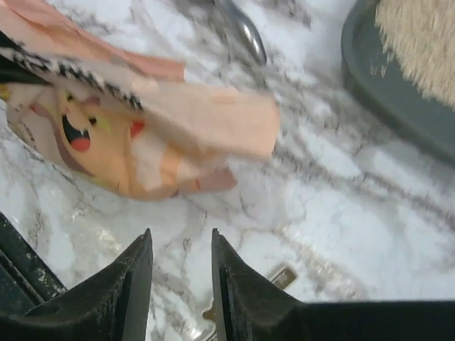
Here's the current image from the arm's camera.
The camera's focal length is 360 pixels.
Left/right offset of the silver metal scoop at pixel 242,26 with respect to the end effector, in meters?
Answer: 0.052 m to the right, roughly.
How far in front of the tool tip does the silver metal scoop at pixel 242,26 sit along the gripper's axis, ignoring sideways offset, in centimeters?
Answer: Close to 25.4 cm.
